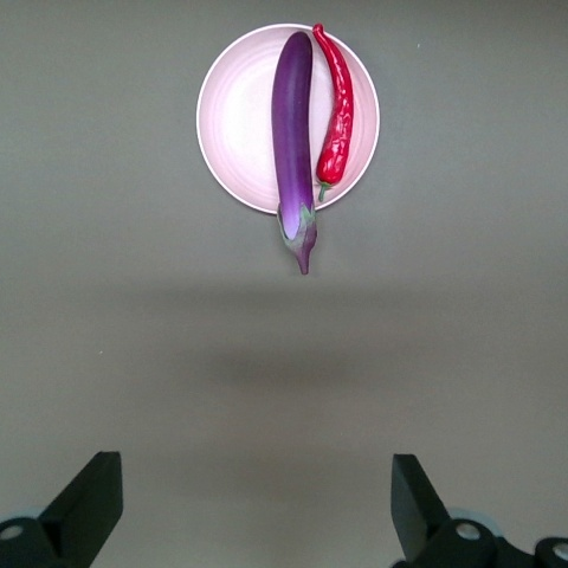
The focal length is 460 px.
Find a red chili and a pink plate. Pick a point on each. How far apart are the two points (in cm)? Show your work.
Red chili: pixel (337, 111), depth ≈ 48.3 cm
Pink plate: pixel (237, 131), depth ≈ 51.2 cm
Gap in the image plane ≈ 11.0 cm
Depth gap = 51.2 - 48.3 = 2.9 cm
Straight-line distance = √(gap in the image plane² + depth gap²) = √(11.0² + 2.9²) = 11.4 cm
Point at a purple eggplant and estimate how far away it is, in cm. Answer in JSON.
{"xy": [294, 131], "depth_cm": 47.0}
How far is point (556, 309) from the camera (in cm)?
54.4
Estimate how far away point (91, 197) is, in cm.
53.1
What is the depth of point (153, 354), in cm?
56.3
